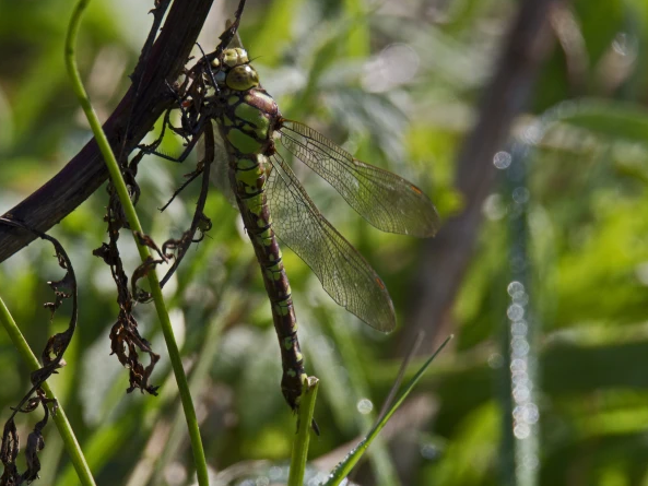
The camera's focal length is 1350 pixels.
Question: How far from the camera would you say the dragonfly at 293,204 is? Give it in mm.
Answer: 256 millimeters

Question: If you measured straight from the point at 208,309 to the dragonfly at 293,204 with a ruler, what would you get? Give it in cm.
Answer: 2.6 centimeters

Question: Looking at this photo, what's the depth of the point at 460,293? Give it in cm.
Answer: 33.0 centimeters

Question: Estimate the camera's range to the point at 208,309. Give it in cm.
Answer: 26.0 centimeters

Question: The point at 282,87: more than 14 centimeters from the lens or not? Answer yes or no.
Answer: yes

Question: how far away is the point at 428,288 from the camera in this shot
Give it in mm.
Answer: 326 millimeters

